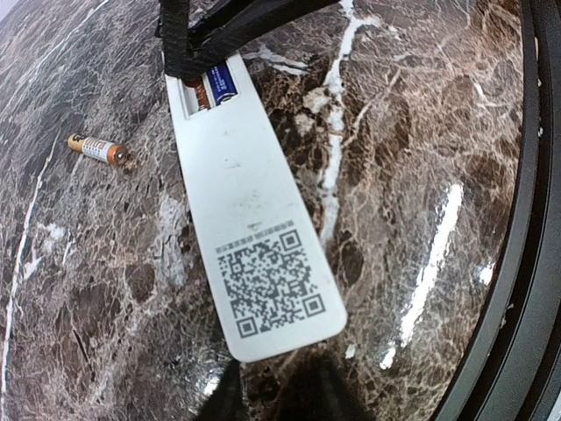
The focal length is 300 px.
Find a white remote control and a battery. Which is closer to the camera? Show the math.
White remote control: at (275, 293), depth ≈ 8.3 cm
Battery: at (114, 153), depth ≈ 12.7 cm
Comparison: 8.3 < 12.7
Answer: white remote control
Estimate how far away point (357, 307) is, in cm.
10.0
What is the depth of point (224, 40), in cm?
10.5
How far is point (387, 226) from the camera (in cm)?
10.6
